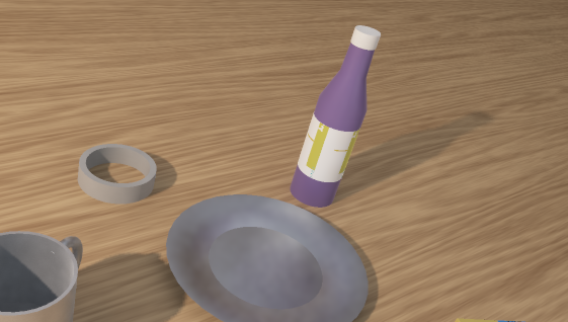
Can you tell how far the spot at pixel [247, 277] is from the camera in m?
approximately 0.624 m

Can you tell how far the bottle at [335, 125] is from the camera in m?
approximately 0.712 m

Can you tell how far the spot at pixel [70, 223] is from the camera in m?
approximately 0.627 m

